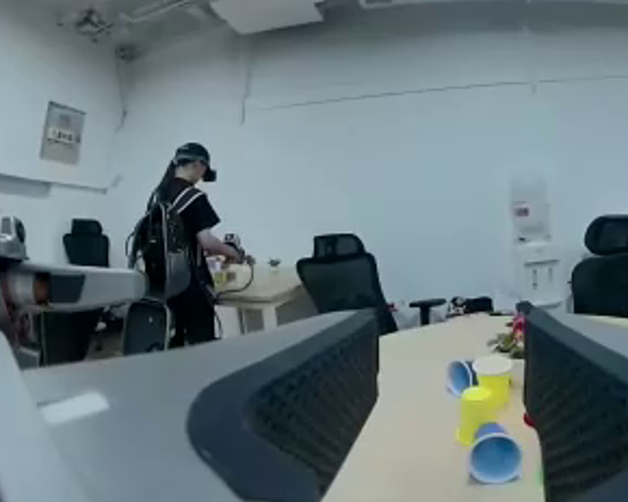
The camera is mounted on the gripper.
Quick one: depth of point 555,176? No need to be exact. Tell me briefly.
Looks like 1.9 meters.
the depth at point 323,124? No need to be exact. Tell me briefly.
Estimated at 2.7 meters.
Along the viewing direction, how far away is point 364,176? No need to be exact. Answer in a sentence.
It's about 2.5 meters away.
